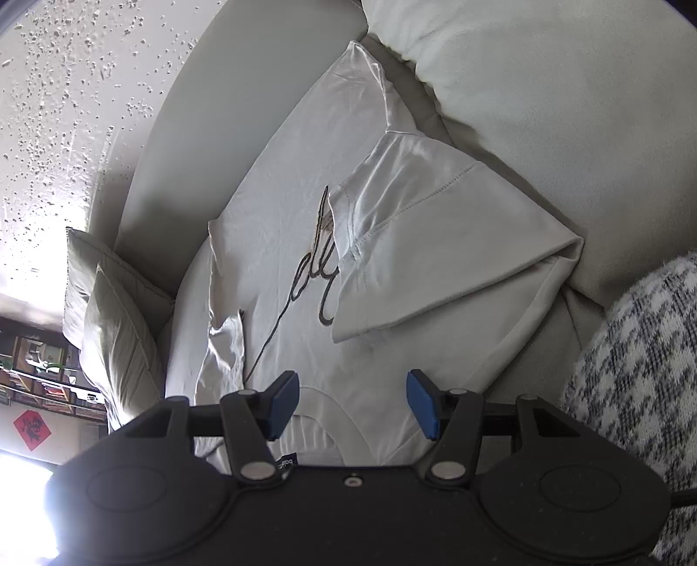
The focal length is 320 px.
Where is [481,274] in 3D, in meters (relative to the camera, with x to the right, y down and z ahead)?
(0.064, -0.015, 0.157)

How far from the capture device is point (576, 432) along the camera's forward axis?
2.49 inches

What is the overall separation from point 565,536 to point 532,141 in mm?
179

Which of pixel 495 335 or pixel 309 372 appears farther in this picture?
pixel 309 372

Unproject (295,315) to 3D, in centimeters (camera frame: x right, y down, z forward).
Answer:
(-5.1, 1.0, 27.8)

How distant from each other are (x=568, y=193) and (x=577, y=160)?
0.018m

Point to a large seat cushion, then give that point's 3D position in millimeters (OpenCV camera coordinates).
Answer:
(544, 87), at (100, -115, 123)

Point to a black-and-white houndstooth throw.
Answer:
(636, 374)

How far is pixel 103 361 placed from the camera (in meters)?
0.785

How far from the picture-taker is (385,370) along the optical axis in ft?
0.591

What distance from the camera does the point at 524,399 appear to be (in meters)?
0.085

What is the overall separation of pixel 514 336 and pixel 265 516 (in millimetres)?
128

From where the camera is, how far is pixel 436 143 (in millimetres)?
215

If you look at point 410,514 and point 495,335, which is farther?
point 495,335

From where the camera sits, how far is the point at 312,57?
43.4 centimetres

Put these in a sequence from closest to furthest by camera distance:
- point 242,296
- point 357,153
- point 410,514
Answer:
point 410,514 → point 357,153 → point 242,296

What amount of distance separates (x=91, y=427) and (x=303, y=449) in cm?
259.0

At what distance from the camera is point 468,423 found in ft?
0.246

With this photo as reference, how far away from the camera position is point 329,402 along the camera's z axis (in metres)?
0.201
